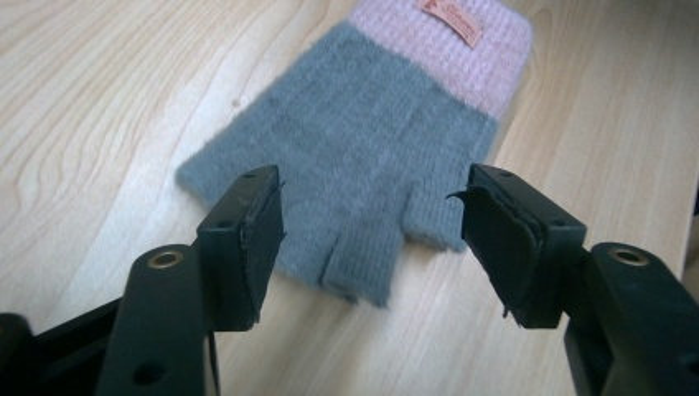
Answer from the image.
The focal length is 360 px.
Input: is there a glove here
True or false?
Output: true
